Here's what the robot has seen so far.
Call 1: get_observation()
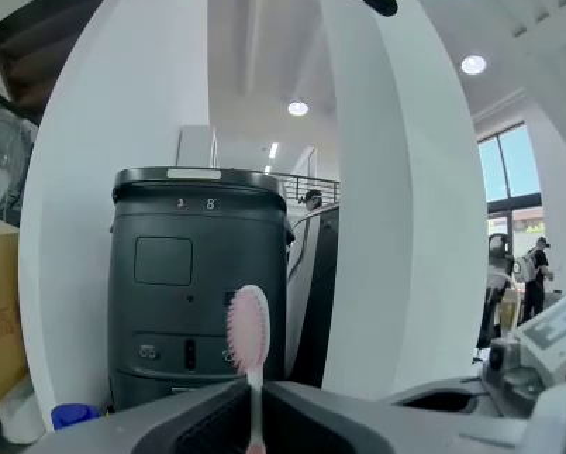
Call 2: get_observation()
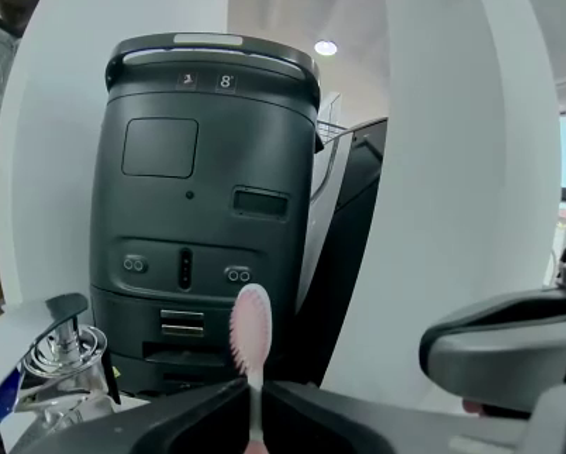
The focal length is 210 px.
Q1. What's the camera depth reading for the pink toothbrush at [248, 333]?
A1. approximately 7.8cm

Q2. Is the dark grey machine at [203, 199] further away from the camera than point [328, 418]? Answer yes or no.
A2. yes

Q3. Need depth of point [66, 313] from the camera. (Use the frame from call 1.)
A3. approximately 39.0cm

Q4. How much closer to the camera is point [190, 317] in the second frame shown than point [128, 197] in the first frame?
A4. 8.4cm

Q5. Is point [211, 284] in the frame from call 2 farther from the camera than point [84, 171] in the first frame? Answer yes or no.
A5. no

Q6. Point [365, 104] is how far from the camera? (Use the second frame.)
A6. approximately 531.9cm

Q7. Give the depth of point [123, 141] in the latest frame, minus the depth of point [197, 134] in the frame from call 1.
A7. -125.6cm

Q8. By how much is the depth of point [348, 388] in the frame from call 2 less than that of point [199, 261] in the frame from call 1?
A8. 16.2cm

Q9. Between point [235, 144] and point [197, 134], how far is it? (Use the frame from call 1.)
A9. approximately 427.2cm

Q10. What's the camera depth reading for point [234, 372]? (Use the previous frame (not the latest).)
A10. approximately 46.8cm

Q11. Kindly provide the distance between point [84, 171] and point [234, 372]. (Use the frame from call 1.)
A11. approximately 77.8cm

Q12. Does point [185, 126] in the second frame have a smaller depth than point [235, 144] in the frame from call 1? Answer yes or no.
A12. yes

